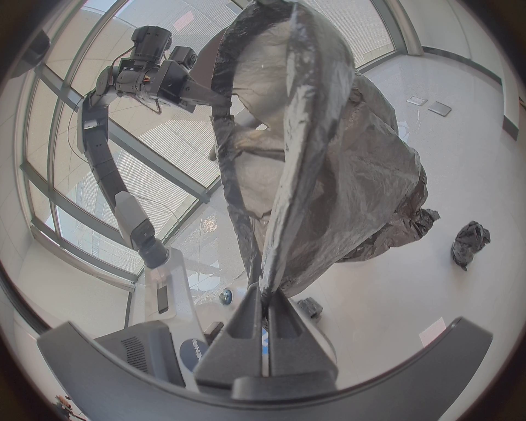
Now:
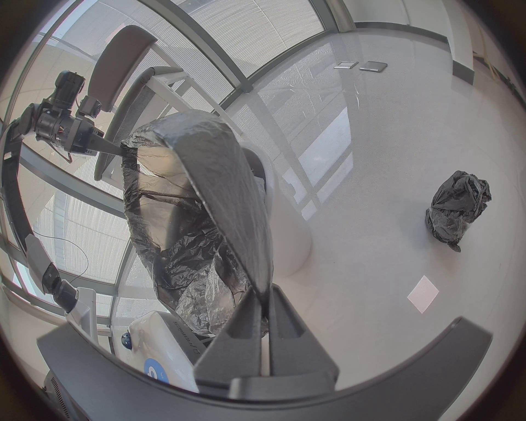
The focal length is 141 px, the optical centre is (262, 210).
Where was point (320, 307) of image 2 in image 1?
[373, 291]
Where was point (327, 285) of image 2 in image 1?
[380, 276]
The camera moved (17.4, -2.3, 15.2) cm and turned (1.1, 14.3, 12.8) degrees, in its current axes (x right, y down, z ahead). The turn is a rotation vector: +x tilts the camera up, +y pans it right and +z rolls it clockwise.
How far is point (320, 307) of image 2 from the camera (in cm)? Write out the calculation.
In image 1: (373, 291)
Lens distortion: too large to triangulate
Depth ~ 25.5 cm
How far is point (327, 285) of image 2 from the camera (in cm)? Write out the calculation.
In image 1: (380, 276)
Lens distortion: too large to triangulate
Depth ~ 26.7 cm
